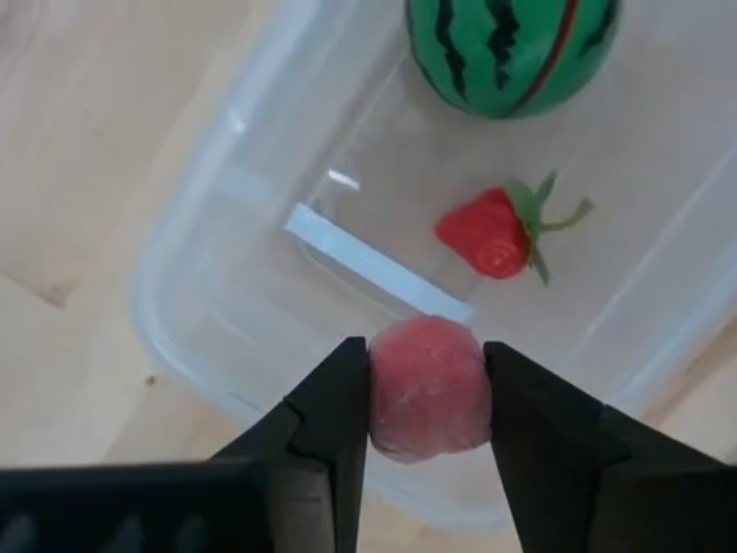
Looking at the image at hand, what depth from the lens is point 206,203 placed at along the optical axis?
0.640 feet

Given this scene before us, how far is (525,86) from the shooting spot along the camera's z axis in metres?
0.135

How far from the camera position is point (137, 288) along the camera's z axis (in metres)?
0.203

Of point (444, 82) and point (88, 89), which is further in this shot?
point (88, 89)

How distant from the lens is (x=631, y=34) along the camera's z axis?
180 mm

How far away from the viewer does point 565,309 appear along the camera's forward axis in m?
0.205

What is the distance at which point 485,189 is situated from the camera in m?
0.194

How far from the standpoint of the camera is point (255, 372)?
21.1cm

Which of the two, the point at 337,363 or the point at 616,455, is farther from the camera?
the point at 337,363

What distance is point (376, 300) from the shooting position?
0.204 meters

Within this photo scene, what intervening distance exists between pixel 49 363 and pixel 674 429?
275 mm

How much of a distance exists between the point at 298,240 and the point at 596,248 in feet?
0.397

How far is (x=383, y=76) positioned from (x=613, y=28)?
3.17 inches

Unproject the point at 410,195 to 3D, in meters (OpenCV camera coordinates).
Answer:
(0.017, -0.031, 0.194)

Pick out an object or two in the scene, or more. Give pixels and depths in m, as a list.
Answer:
- strawberry [490, 232]: 0.173 m
- watermelon ball [512, 49]: 0.128 m

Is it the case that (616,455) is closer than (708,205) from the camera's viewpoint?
Yes

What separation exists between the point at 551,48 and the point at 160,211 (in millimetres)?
149

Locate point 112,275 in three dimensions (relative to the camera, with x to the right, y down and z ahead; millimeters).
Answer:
(-102, 0, 202)
